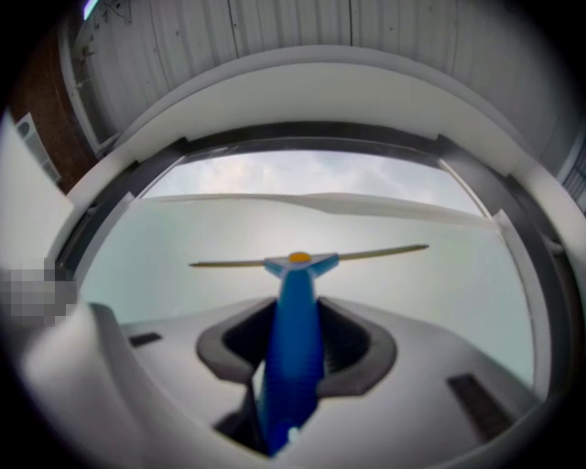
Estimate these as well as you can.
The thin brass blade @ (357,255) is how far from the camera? Approximately 7.5 inches.
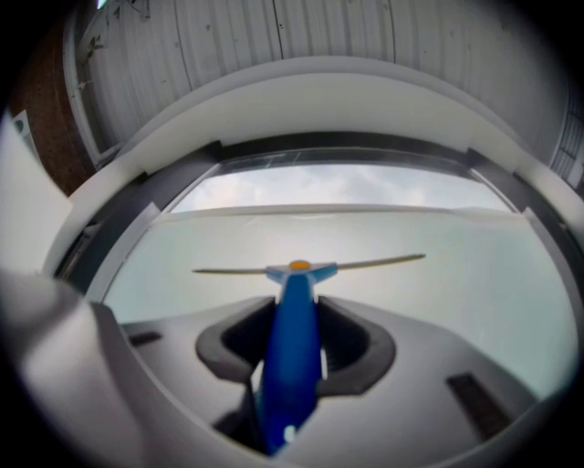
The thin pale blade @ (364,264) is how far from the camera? Approximately 7.3 inches.
